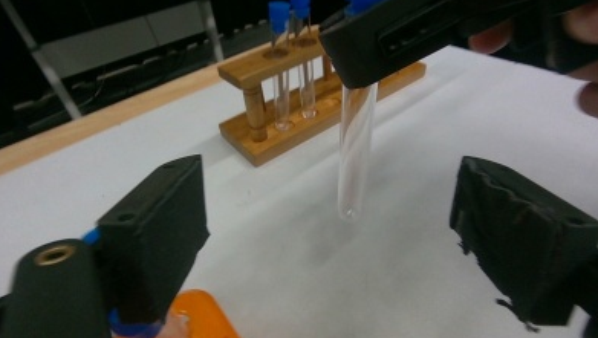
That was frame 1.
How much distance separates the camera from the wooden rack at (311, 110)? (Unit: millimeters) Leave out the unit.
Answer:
324
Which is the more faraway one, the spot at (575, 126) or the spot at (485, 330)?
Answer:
spot at (575, 126)
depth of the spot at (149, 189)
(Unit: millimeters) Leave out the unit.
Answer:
76
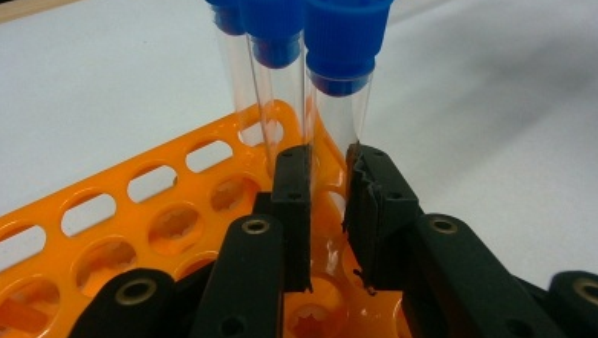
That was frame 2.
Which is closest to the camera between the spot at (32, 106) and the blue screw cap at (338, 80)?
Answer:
blue screw cap at (338, 80)
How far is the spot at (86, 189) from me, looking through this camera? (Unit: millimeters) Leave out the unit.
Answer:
116
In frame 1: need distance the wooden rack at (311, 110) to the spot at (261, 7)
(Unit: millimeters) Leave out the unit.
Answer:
2318
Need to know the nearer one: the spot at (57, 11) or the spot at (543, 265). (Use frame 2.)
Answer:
spot at (543, 265)
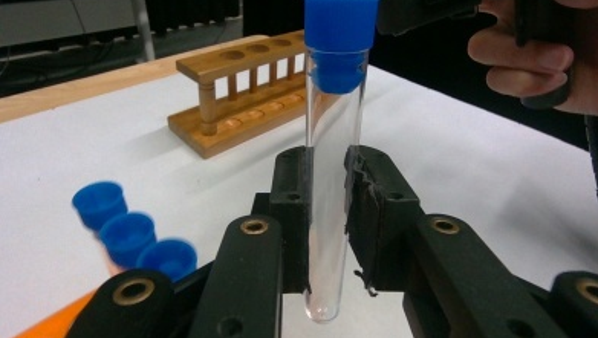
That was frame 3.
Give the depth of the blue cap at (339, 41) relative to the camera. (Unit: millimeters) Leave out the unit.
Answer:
62
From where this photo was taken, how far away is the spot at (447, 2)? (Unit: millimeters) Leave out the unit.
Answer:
131
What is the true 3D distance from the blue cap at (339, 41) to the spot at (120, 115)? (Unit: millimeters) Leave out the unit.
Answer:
359
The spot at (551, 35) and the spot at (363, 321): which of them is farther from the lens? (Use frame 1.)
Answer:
spot at (363, 321)
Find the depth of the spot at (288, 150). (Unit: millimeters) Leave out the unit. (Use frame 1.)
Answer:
313
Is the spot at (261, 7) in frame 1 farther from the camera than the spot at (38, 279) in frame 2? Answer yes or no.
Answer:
Yes.
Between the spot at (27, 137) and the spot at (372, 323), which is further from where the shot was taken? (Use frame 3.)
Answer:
spot at (27, 137)
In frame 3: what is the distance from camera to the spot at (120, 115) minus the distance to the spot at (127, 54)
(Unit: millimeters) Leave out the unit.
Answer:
-1566
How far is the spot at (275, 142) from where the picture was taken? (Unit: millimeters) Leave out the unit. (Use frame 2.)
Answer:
93
